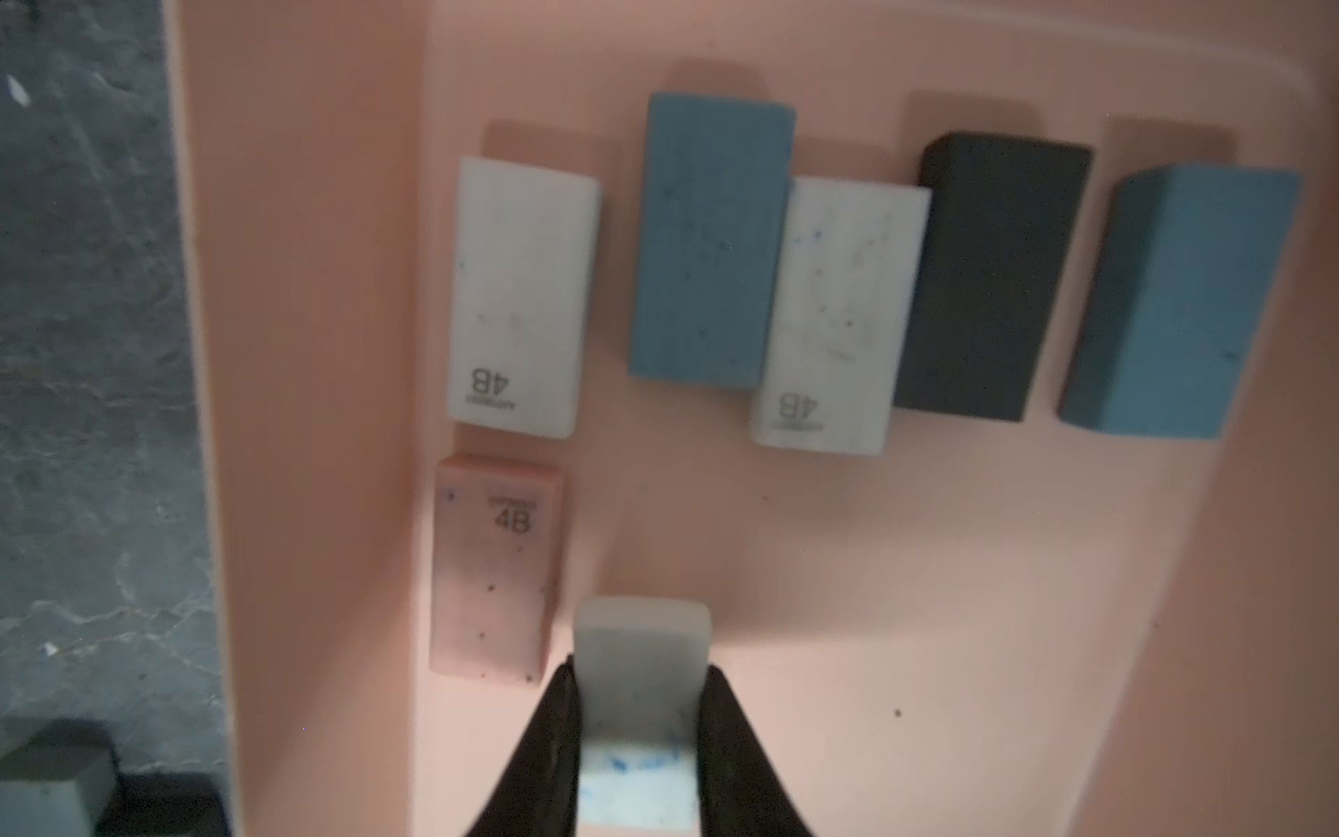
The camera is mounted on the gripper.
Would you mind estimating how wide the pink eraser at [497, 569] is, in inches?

1.1 in

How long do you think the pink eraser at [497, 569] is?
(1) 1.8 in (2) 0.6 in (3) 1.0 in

(1)

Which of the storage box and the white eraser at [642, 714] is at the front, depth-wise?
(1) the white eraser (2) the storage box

(1)

